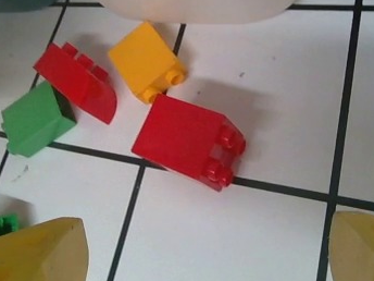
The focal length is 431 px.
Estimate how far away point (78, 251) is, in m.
0.088
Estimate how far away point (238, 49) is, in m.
0.242
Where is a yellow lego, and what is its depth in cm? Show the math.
Location: (148, 61)
Edge pixels: (125, 81), (169, 46)
Span in pixels = √((169 − 125)² + (81 − 46)²) = 56 px
Physical span ≈ 3.1 cm
Depth = focal length × physical span ÷ span in pixels = 431 × 3.1 ÷ 56 = 23.9 cm
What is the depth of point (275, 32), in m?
0.238
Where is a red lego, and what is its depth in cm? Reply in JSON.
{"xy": [188, 140], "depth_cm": 19.6}
